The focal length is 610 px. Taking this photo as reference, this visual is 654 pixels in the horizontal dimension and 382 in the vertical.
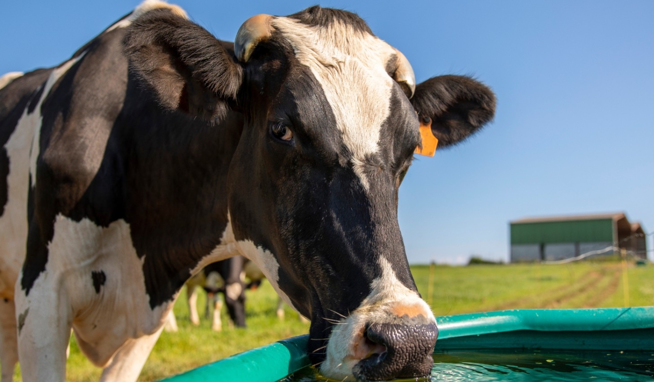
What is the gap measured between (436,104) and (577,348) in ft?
4.96

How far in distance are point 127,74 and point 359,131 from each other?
1.78 m

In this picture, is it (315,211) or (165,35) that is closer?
(315,211)

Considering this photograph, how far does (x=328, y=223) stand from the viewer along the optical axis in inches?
90.0

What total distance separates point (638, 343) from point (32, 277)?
307cm

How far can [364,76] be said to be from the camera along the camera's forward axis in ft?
8.48

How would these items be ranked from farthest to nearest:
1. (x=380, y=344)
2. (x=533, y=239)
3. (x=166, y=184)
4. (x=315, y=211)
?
(x=533, y=239), (x=166, y=184), (x=315, y=211), (x=380, y=344)

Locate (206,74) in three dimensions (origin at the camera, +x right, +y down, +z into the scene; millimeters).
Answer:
(-535, -517, 2777)

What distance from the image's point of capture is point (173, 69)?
2.95m

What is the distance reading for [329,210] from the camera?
229 cm

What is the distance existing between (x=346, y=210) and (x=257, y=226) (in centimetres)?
70

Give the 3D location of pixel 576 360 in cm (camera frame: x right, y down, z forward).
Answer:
(110, 75, 262)

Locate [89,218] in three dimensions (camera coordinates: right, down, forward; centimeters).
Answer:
(-123, 14, 320)

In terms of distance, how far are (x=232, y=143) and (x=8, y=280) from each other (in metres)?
2.32

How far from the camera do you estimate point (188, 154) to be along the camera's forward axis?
3250 mm

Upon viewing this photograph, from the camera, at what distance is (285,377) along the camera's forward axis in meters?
2.00

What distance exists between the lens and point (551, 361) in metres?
2.63

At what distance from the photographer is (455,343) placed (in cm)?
291

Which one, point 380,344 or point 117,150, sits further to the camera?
point 117,150

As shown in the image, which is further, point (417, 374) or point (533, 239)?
point (533, 239)

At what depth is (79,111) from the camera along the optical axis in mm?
3312

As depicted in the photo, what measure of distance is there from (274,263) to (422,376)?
107cm

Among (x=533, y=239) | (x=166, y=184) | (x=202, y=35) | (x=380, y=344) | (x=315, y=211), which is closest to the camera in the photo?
(x=380, y=344)
